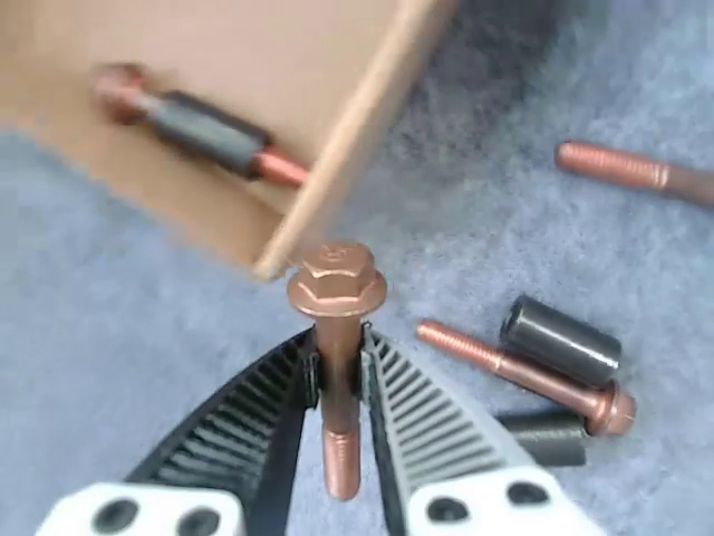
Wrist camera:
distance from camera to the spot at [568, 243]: 16.6 centimetres.
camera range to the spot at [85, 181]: 19.8 centimetres.
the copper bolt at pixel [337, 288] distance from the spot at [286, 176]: 7.0 centimetres.
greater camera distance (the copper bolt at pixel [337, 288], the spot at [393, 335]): The spot at [393, 335].
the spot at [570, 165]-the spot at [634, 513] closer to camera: The spot at [570, 165].
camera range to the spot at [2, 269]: 21.9 centimetres.
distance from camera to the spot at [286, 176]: 16.6 centimetres.
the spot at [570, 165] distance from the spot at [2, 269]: 23.0 centimetres.
